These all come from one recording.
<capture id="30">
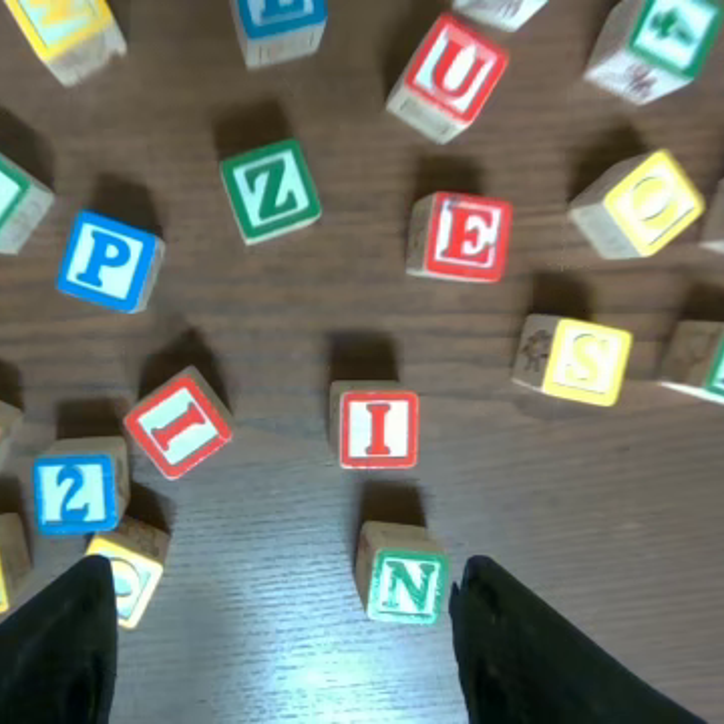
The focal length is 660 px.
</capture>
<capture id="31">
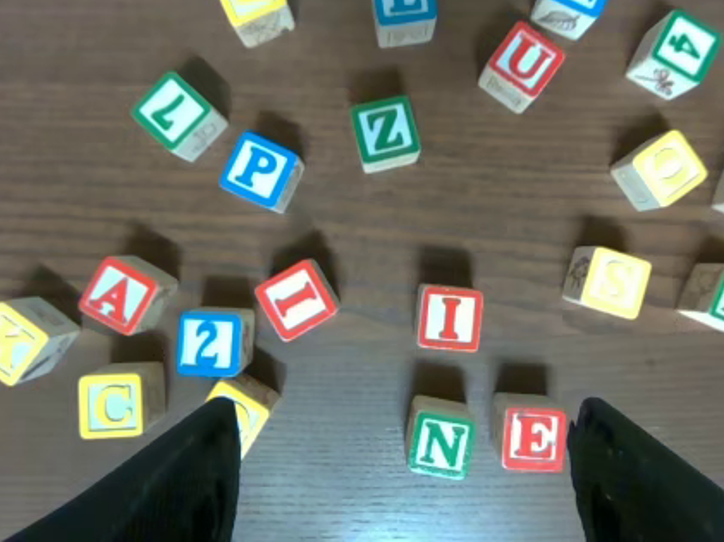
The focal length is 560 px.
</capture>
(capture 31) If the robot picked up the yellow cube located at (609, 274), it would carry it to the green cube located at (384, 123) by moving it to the left in the frame.
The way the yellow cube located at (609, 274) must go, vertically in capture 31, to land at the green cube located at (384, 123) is up.
